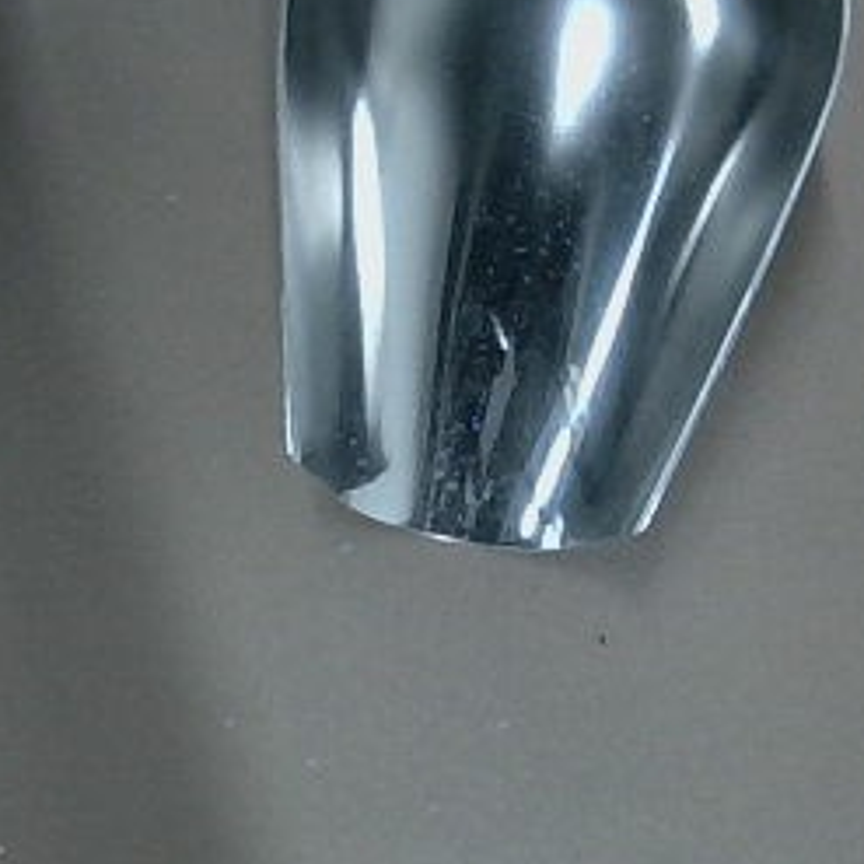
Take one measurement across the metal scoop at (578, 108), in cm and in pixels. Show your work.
True span: about 10.0 cm
Edge pixels: (281, 108), (830, 108)
Span in pixels = 830 - 281 = 549 px
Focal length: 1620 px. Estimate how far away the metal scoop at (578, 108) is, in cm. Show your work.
Distance = focal length * true span / span in pixels = 1620 * 10.0 / 549 = 29.5 cm
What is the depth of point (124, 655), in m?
0.327
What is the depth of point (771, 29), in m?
0.284
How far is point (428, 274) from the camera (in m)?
0.296
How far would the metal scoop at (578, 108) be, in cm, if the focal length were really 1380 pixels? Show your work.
Distance = focal length * true span / span in pixels = 1380 * 10.0 / 549 = 25.1 cm
